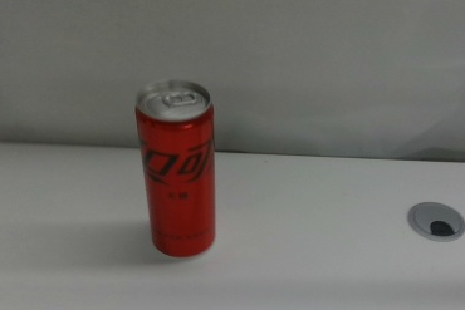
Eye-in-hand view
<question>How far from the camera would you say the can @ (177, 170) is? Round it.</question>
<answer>Close to 17 in.</answer>
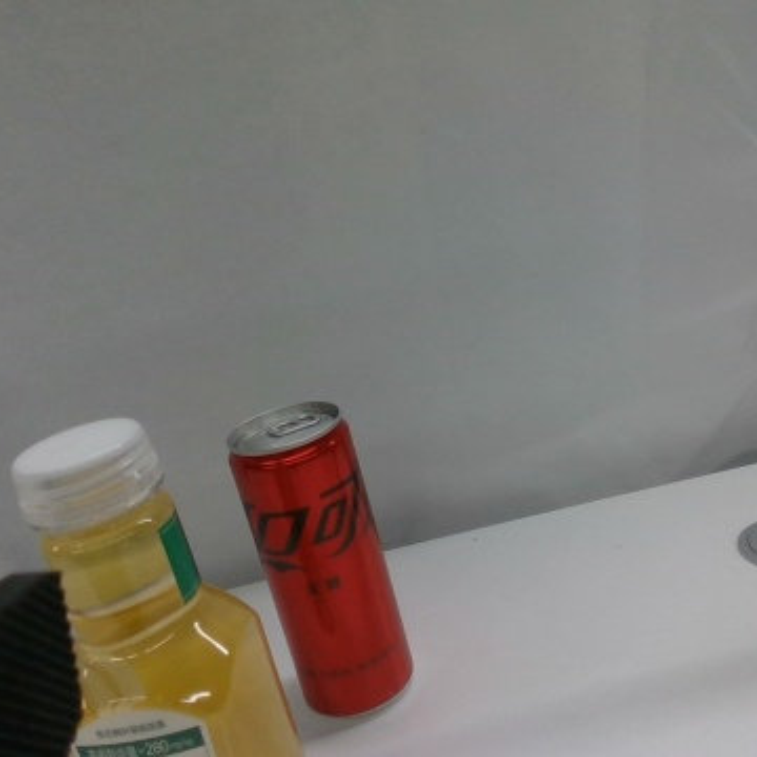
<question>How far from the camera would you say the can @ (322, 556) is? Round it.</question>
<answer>Close to 17 in.</answer>
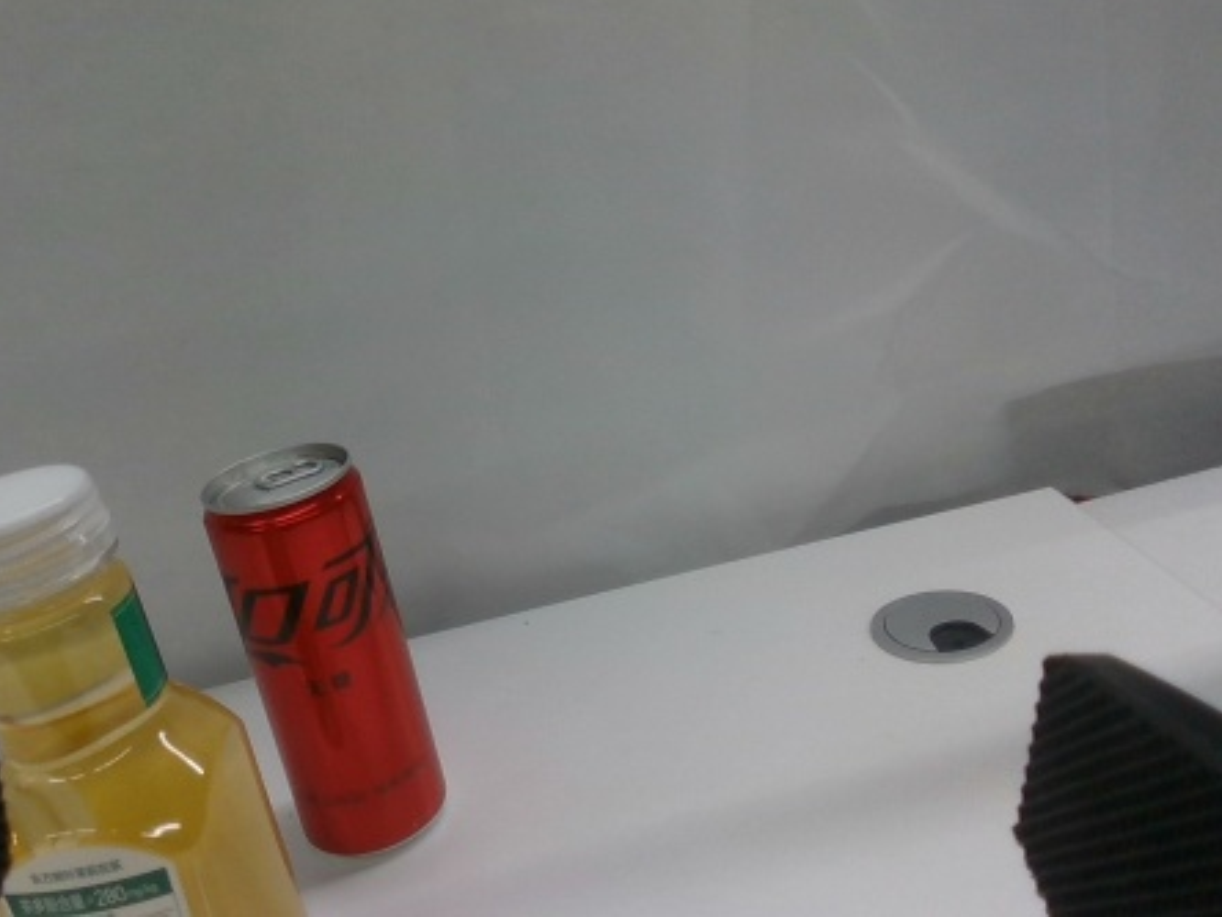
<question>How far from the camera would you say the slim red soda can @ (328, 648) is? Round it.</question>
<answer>Close to 17 in.</answer>
